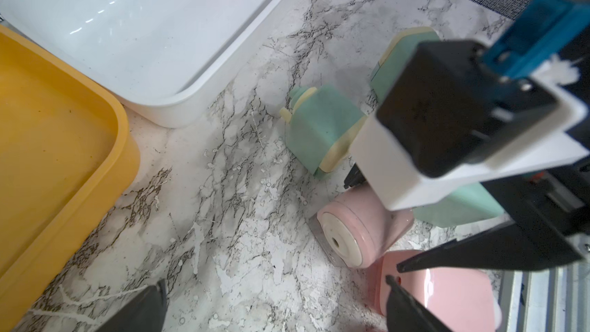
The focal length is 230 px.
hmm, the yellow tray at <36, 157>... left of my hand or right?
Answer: Left.
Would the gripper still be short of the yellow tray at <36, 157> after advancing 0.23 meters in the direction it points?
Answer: No.
